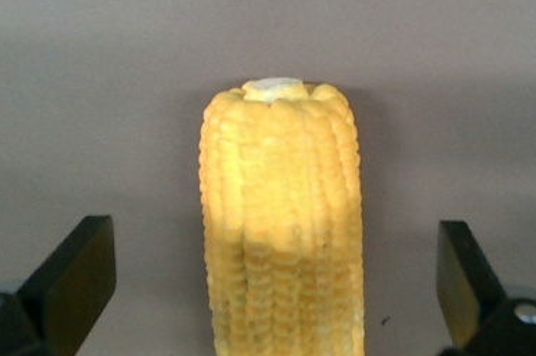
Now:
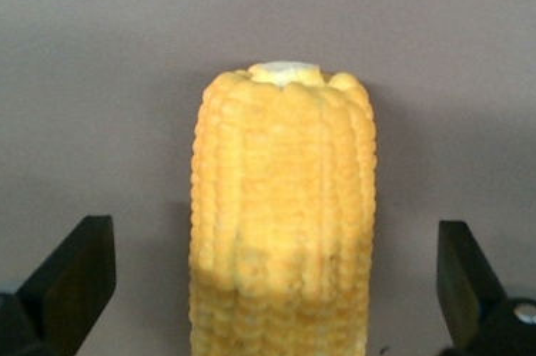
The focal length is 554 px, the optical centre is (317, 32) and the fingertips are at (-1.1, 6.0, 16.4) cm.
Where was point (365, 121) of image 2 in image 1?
[345, 126]
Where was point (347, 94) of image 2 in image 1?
[327, 104]
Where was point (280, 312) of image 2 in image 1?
[284, 295]
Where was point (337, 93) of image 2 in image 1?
[318, 104]
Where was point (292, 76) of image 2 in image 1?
[279, 92]
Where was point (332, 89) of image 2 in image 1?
[314, 101]
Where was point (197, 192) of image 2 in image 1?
[206, 199]
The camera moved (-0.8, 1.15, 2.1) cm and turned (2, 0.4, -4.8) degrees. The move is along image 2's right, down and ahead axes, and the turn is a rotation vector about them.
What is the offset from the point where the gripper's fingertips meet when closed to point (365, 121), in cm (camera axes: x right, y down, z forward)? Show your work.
In image 1: (345, 126)
Lens distortion: small
Corrected for the turn = (345, 126) rotated by (-2, -0.4, 4.8) degrees = (332, 148)
Shift in x = 332 − 365 = -33 px
Pixels from centre = 332 − 317 = 15 px
Depth = (focal length × move right − pixels from centre × move ahead) / shift = (554 × (-0.8) − 15 × 2.1) / (-33) = (-443.2 − 31.5) / (-33) = -474.7 / (-33) = 14.4 cm
Right of the camera = (x − centre x) × depth / focal length = (365 − 317) × 14.4 / 554 = 1.2 cm
Down from the camera = (y − centre y) × depth / focal length = (121 − 32) × 14.4 / 554 = 2.3 cm
From the fingertips = (right, down, depth) − fingertips = (1.2, 2.3, 14.4) − (-1.1, 6.0, 16.4) = (2.3, -3.7, -2.0) cm
If I closed now, would that point be between the fingertips? no
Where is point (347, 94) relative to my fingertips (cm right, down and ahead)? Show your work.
In image 1: (327, 104)
Lens distortion: small
Corrected for the turn = (327, 104) rotated by (-2, -0.4, 4.8) degrees = (316, 124)
Shift in x = 316 − 347 = -31 px
Pixels from centre = 316 − 317 = -1 px
Depth = (focal length × move right − pixels from centre × move ahead) / shift = (554 × (-0.8) − (-1) × 2.1) / (-31) = (-443.2 − (-2.1)) / (-31) = -441.1 / (-31) = 14.2 cm
Right of the camera = (x − centre x) × depth / focal length = (347 − 317) × 14.2 / 554 = 0.8 cm
Down from the camera = (y − centre y) × depth / focal length = (94 − 32) × 14.2 / 554 = 1.6 cm
From the fingertips = (right, down, depth) − fingertips = (0.8, 1.6, 14.2) − (-1.1, 6.0, 16.4) = (1.9, -4.4, -2.2) cm
If I closed now, would that point be between the fingertips? no
